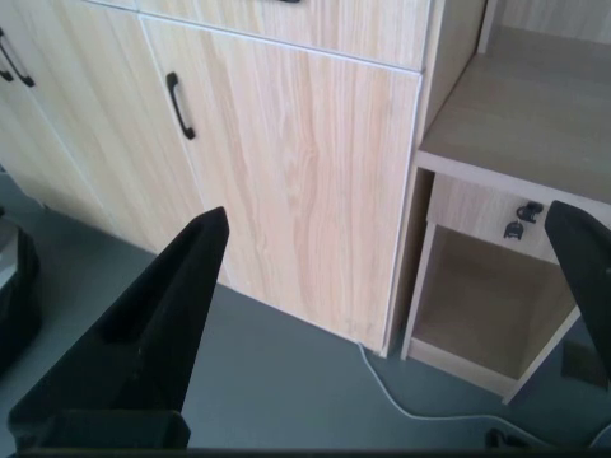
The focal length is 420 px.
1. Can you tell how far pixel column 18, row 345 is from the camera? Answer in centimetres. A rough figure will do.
128
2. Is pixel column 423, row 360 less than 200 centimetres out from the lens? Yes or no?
Yes
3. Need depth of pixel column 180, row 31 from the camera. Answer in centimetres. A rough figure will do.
63
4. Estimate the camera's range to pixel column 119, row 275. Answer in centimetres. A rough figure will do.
138
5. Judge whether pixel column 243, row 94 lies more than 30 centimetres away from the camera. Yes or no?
Yes
